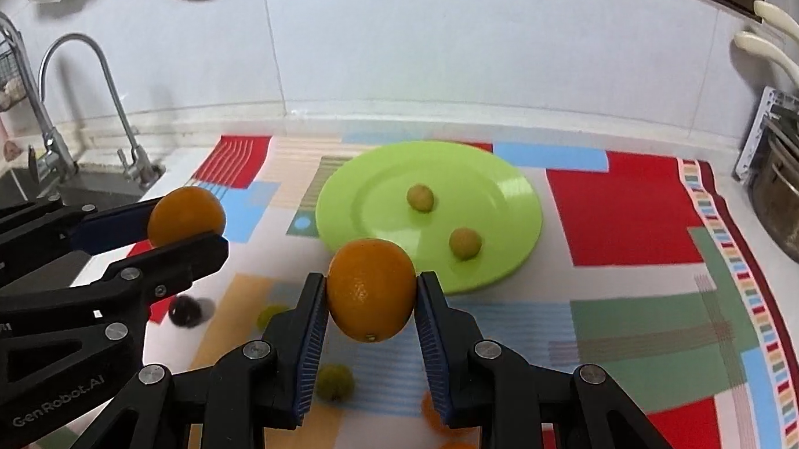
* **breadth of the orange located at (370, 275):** 2.9 cm
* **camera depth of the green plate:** 36.3 cm
